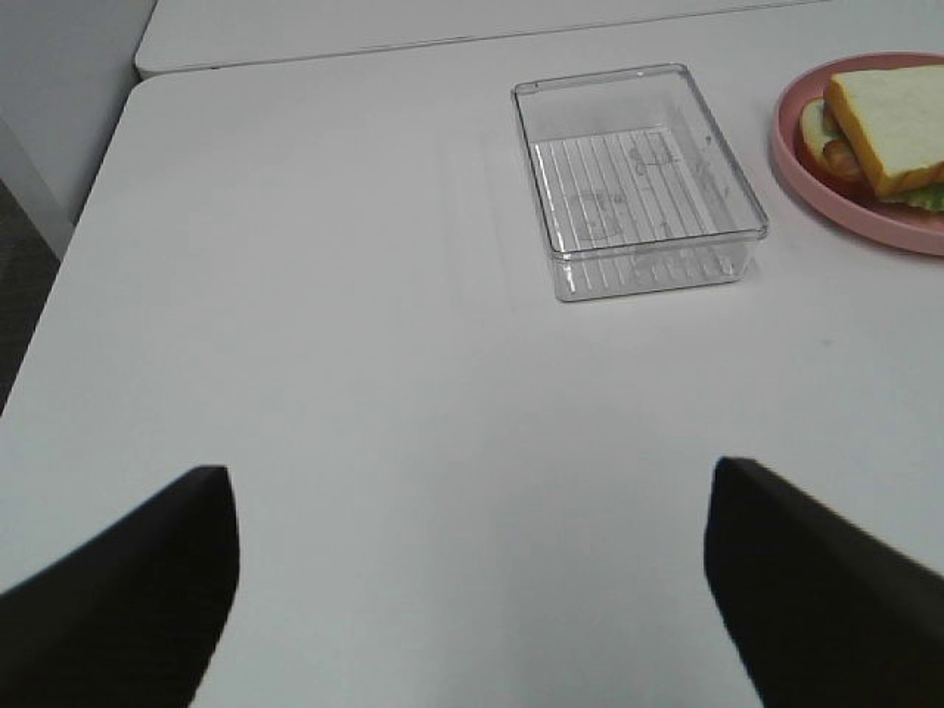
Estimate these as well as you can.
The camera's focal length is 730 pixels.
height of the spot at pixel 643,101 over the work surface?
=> around 0.9 inches
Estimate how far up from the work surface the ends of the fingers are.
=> around 9.7 inches
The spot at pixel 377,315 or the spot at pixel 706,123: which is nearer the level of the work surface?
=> the spot at pixel 377,315
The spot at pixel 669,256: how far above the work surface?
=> around 1.1 inches
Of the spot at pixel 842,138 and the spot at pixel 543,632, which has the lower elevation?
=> the spot at pixel 543,632
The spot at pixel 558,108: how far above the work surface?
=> around 1.0 inches
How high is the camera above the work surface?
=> around 14.1 inches
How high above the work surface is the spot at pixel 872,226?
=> around 0.7 inches
